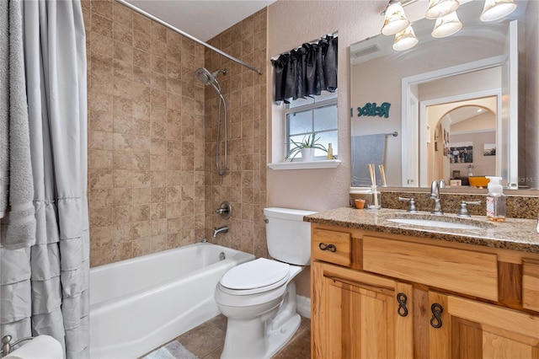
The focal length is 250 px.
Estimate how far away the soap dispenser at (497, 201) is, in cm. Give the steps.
Edges: (495, 176), (495, 221)
True size ≈ 19.1 cm
Size in the image = 221 − 176 = 45 px
Depth = focal length × true size / size in the image = 250 × 19.1 / 45 = 106.1 cm
